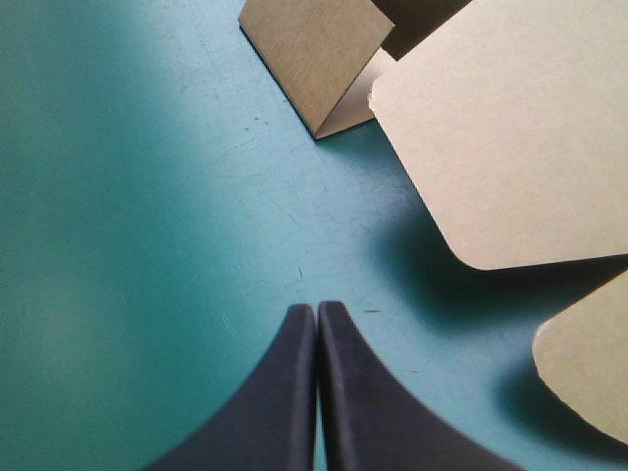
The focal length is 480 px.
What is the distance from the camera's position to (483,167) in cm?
25.4

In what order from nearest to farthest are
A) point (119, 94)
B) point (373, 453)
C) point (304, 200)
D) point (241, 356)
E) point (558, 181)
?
point (373, 453) → point (558, 181) → point (241, 356) → point (304, 200) → point (119, 94)

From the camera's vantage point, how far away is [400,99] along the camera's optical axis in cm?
28.7

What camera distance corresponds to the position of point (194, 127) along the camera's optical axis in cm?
40.2

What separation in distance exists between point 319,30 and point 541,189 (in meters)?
0.237

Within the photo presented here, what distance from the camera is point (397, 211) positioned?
0.337 meters

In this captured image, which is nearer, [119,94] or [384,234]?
[384,234]

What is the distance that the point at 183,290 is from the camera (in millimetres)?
313

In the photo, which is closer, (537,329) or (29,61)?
(537,329)

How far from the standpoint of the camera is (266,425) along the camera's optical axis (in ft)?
0.227

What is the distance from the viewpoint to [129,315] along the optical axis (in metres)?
0.306

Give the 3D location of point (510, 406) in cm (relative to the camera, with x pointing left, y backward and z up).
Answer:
(-10.6, -25.8, -10.3)

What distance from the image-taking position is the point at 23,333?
1.000 ft

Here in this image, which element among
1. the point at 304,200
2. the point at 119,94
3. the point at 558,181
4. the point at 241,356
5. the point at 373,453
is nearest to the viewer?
the point at 373,453

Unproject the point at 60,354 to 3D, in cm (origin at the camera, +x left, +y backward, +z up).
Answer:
(15.0, -29.5, -8.6)

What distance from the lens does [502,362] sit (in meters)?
0.272

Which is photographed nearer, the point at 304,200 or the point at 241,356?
the point at 241,356

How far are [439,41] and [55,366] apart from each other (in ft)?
0.963

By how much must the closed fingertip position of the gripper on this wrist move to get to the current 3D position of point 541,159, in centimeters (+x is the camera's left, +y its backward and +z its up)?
(-11.1, -11.9, 5.7)

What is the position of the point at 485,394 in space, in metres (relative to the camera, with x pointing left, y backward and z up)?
(-0.094, -0.263, -0.099)

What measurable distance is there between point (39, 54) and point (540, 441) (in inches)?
20.34

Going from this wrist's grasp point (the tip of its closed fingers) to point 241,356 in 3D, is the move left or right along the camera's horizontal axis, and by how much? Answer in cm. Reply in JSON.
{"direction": "left", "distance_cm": 4.2}

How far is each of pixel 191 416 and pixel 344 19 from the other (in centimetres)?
30.0

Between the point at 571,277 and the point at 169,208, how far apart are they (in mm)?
270

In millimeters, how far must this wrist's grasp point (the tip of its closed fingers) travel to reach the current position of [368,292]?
187

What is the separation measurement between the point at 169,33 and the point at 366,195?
10.92 inches

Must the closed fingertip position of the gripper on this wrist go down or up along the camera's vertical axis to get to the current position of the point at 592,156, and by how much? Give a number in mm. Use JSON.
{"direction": "up", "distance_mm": 57}
